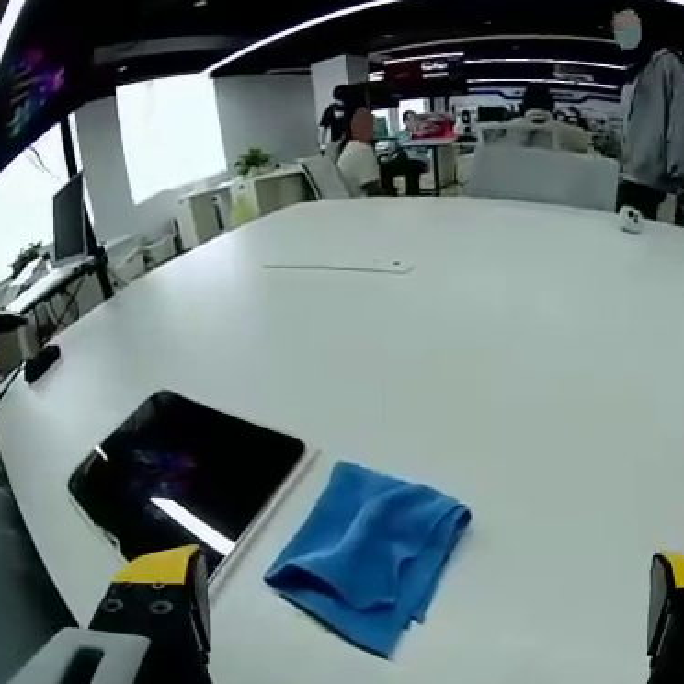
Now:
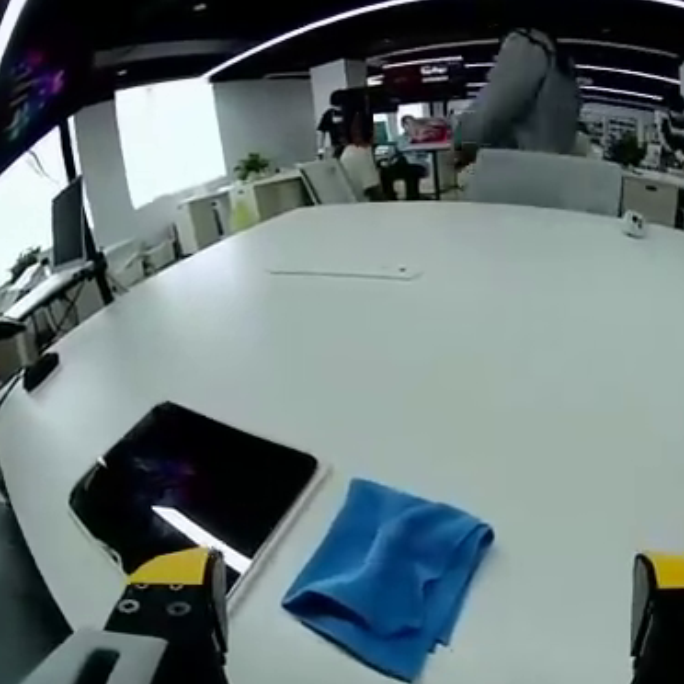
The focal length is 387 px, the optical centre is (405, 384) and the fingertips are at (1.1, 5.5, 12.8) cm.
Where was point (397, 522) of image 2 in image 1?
[377, 502]
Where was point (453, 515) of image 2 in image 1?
[431, 497]
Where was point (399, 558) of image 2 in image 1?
[377, 536]
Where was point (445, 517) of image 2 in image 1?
[423, 498]
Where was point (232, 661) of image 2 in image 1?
[214, 658]
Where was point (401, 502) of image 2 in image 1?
[383, 484]
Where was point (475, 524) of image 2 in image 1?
[452, 506]
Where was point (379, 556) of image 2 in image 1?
[358, 533]
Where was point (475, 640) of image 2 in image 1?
[452, 618]
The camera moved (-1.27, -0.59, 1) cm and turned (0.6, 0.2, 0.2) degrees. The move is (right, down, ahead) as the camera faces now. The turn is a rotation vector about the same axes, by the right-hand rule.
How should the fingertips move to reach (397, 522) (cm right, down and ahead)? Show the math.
In image 1: (377, 502)
Lens distortion: small
With the camera's turn undone = (377, 502) rotated by (-0.6, -0.2, -0.2) degrees = (376, 507)
Shift in x = 376 - 397 = -21 px
Pixels from centre = 376 - 405 = -29 px
Depth = (focal length * move right - pixels from centre * move ahead) / shift = (387 * (-1.27) - (-29) * 1) / (-21) = (-491.49 - (-29)) / (-21) = -462.49 / (-21) = 22.0 cm
Right of the camera: about -0.5 cm
Down from the camera: about 8.2 cm
Offset = (right, down, depth) - fingertips = (-0.5, 8.2, 22.0) - (1.1, 5.5, 12.8) = (-1.6, 2.7, 9.2) cm
Is that point where the fingertips would close? no
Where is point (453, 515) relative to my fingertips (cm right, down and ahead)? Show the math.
In image 1: (431, 497)
Lens distortion: small
With the camera's turn undone = (431, 497) rotated by (-0.6, -0.2, -0.2) degrees = (430, 501)
Shift in x = 430 - 453 = -23 px
Pixels from centre = 430 - 405 = 25 px
Depth = (focal length * move right - pixels from centre * move ahead) / shift = (387 * (-1.27) - 25 * 1) / (-23) = (-491.49 - 25) / (-23) = -516.49 / (-23) = 22.5 cm
Right of the camera: about 2.9 cm
Down from the camera: about 8.0 cm
Offset = (right, down, depth) - fingertips = (2.9, 8.0, 22.5) - (1.1, 5.5, 12.8) = (1.8, 2.5, 9.7) cm
Is that point where the fingertips would close? no
